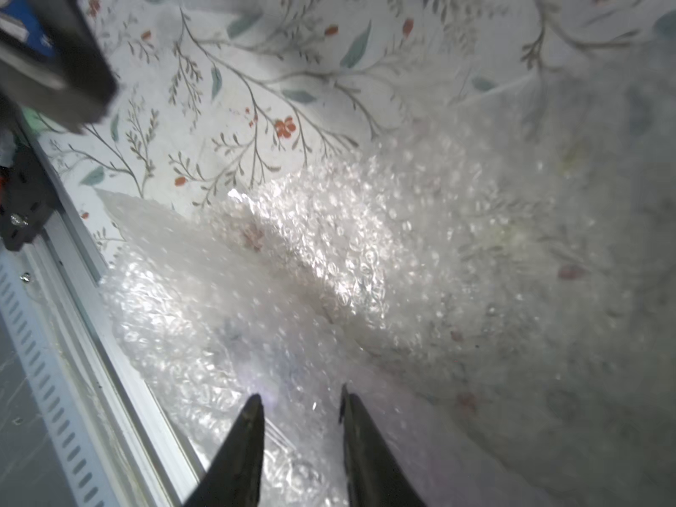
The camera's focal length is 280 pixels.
Looking through the camera, the point at (612, 318) is about 0.147 meters away.
Out of the point at (95, 251) and the point at (350, 129), the one further from the camera is the point at (95, 251).
The distance from the camera to the point at (595, 433) is 0.146 meters.
A straight line from the point at (350, 129) to the point at (502, 203) would be 0.093 meters long.
Measured from the camera, the farther of the point at (261, 176) and the point at (502, 203) is the point at (261, 176).
Seen from the camera, the point at (535, 362) lies at a depth of 0.152 meters.
The Euclidean distance from the point at (261, 176) to the point at (535, 362) measures 0.182 meters.
